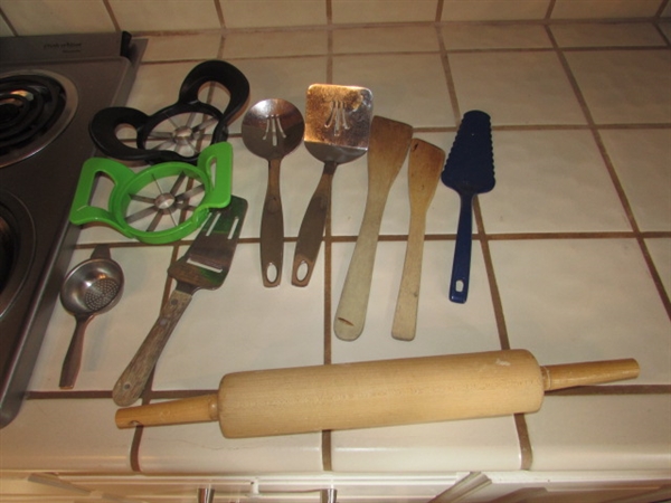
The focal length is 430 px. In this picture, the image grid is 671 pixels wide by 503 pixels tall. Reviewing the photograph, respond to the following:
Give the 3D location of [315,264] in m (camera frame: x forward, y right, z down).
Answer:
(0.47, -0.02, 0.01)

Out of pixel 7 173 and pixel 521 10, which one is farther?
pixel 521 10

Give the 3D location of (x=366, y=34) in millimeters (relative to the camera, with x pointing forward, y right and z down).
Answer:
(694, 50, -351)

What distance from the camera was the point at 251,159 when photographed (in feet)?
1.83

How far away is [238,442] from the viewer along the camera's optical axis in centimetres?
38

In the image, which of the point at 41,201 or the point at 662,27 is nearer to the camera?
the point at 41,201

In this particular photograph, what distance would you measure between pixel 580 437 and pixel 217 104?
581 mm

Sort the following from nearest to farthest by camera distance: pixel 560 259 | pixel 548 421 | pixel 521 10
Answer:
pixel 548 421
pixel 560 259
pixel 521 10

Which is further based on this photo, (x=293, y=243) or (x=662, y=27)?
(x=662, y=27)

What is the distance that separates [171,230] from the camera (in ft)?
1.53

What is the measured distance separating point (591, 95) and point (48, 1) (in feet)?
2.66

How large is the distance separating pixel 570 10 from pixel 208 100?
59 centimetres

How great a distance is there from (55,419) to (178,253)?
7.7 inches

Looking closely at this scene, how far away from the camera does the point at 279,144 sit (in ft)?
1.82

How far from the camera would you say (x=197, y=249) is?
0.47m

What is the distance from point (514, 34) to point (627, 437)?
23.6 inches

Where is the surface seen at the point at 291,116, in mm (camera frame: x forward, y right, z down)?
(568, -58, -178)

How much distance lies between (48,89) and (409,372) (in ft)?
2.03

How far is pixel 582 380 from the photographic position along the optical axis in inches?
13.9

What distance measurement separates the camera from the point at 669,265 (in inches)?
18.3

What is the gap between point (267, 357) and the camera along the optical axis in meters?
0.42

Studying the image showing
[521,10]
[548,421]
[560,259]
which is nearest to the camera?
[548,421]

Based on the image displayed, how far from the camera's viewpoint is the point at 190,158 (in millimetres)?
510
